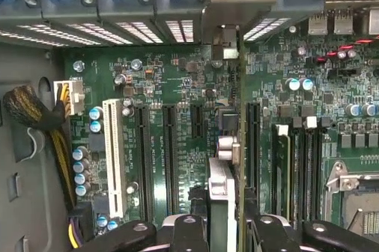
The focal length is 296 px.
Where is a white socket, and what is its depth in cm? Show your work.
Pixel: (115, 158)
Edge pixels: (111, 99), (118, 216)
Span in the image = sqrt((118 - 111)^2 + (216 - 99)^2) = 117 px
True span ≈ 8.6 cm
Depth = focal length * true span / span in the image = 296 * 8.6 / 117 = 21.8 cm
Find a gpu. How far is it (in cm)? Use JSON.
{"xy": [223, 183], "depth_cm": 13.0}
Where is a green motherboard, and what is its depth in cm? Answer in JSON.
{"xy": [183, 85], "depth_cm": 21.8}
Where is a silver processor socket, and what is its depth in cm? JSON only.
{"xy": [373, 206], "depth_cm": 22.9}
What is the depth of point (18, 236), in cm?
16.6
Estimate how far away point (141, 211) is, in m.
0.226
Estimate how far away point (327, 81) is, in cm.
22.0
